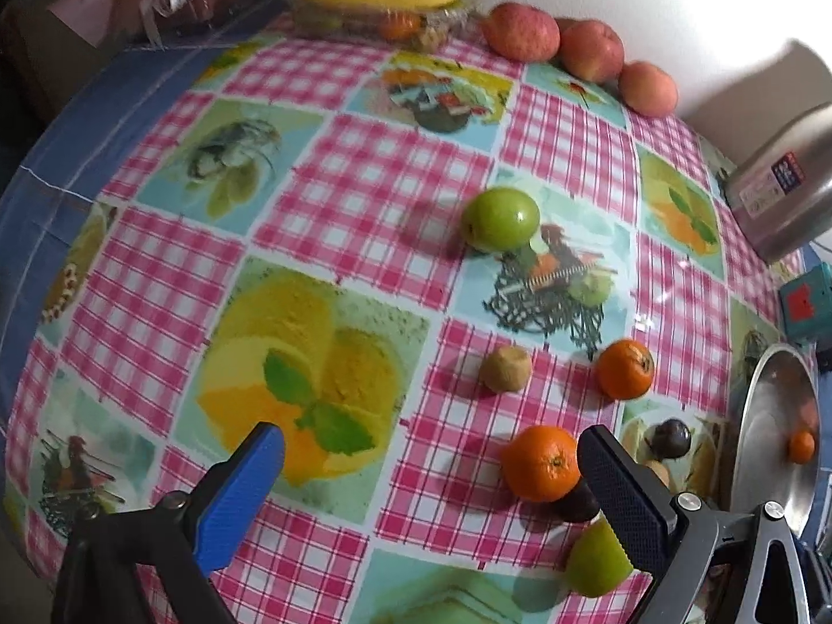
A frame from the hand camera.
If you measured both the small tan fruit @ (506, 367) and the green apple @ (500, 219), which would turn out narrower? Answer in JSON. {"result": "small tan fruit"}
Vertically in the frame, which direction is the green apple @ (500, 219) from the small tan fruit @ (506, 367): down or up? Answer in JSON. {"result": "up"}
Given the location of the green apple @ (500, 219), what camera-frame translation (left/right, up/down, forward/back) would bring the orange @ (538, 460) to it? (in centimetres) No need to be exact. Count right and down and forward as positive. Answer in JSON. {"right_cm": -1, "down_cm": -12, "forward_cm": 3}
